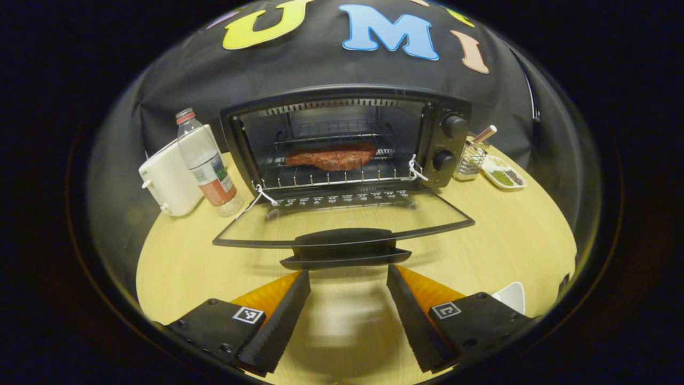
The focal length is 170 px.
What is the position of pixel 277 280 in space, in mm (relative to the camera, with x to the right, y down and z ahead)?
(-54, 79, 117)

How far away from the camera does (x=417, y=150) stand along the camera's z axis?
0.235m

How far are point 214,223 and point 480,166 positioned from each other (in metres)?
0.603

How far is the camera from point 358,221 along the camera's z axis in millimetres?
257

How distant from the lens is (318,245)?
0.125 m

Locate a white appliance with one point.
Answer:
(169, 178)

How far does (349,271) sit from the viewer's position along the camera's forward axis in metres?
0.193

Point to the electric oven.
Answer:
(347,139)

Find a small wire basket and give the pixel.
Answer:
(469,159)

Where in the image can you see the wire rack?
(331,173)

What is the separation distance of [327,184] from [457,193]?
25.6 centimetres

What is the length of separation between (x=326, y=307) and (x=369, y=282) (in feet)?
0.203

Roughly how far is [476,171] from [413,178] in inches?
8.01

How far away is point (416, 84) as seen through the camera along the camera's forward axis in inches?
16.95

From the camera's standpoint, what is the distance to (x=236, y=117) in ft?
0.567

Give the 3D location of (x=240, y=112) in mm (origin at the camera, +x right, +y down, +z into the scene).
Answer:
(-132, -122, 166)

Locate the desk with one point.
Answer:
(176, 267)

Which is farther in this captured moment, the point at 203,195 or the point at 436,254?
the point at 203,195

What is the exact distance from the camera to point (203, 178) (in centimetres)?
21.8

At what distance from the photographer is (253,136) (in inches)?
9.16

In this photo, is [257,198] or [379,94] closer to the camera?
[379,94]

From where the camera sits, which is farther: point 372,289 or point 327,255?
point 372,289

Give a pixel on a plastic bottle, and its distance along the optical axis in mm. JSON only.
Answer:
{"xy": [206, 158], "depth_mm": 206}
